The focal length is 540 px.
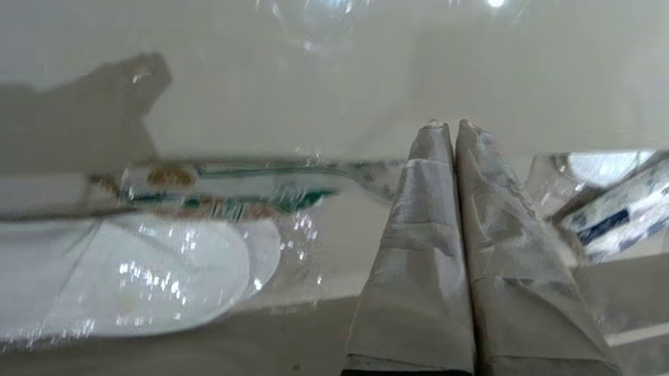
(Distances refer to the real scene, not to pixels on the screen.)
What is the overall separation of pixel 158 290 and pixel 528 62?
37.3 cm

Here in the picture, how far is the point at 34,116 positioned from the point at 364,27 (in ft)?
0.589

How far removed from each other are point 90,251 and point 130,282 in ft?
0.139

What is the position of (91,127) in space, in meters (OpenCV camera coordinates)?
(-0.127, -0.032, 0.302)

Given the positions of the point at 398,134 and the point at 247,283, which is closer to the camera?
the point at 398,134

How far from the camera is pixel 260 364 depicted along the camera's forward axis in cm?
50.8

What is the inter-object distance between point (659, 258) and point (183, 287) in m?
0.635

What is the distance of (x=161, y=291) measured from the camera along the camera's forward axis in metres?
0.511

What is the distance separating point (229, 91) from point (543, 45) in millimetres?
205

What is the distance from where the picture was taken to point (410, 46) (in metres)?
0.323

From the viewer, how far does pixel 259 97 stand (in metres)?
0.315

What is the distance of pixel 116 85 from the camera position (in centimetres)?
29.6

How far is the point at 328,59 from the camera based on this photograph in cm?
31.5

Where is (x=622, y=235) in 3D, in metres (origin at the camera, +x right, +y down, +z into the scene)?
(0.359, 0.060, 0.633)

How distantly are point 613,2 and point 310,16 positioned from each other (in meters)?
0.211

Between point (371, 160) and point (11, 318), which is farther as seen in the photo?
point (11, 318)

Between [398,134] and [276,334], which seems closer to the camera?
[398,134]

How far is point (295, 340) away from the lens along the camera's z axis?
1.779 feet

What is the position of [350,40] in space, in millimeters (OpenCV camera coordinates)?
(10, -86, 313)

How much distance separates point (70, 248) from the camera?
484mm

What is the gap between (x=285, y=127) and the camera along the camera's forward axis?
325mm
